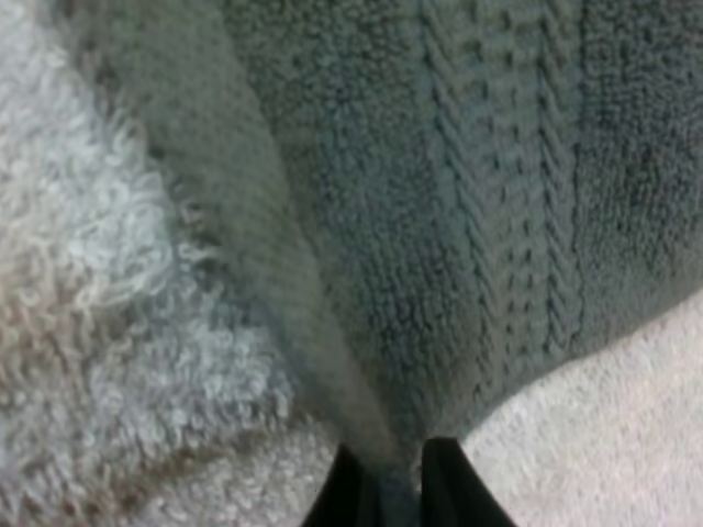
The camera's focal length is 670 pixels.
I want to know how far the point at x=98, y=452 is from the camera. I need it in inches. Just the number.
3.5
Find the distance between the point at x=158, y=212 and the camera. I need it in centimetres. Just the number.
7.8
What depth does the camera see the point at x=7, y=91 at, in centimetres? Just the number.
7.1
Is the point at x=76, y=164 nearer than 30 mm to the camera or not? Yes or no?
no
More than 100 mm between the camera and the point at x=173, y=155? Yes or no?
no
